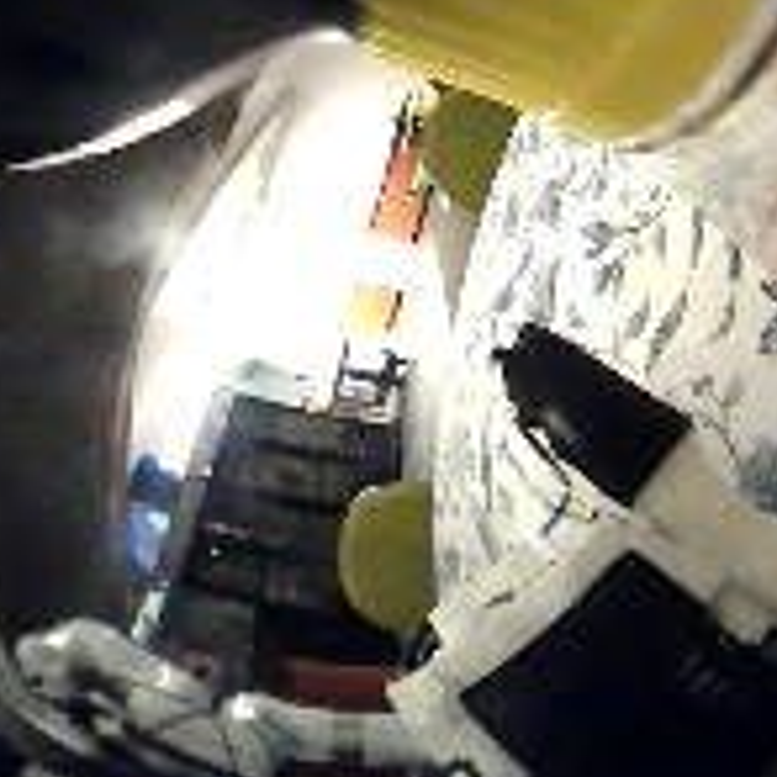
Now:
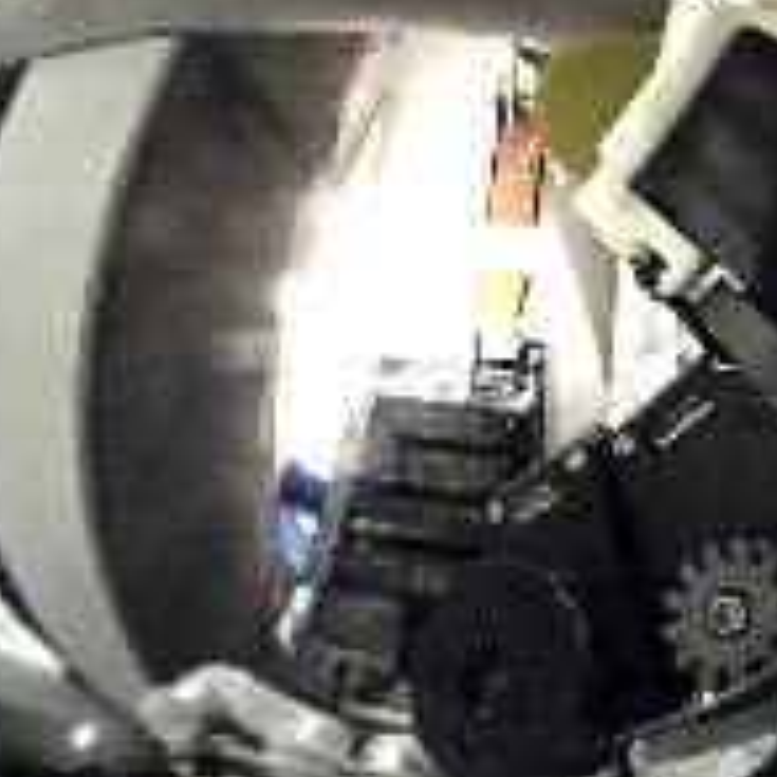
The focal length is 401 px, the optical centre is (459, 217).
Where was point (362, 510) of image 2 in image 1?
[214, 514]
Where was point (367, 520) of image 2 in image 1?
[220, 524]
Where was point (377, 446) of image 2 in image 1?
[235, 450]
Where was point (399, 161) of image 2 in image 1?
[291, 160]
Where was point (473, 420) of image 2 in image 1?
[333, 429]
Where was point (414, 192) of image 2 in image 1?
[301, 195]
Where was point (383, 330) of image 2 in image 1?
[251, 335]
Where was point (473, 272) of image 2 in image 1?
[348, 284]
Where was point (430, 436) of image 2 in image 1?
[289, 442]
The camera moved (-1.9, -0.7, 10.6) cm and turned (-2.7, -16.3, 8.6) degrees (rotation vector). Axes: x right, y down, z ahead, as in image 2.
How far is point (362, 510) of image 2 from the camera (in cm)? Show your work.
In image 1: (214, 514)
Lens distortion: too large to triangulate
Depth by eye ≈ 319.6 cm
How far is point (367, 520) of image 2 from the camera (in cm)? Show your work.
In image 1: (220, 524)
Lens distortion: too large to triangulate
Depth by eye ≈ 310.4 cm
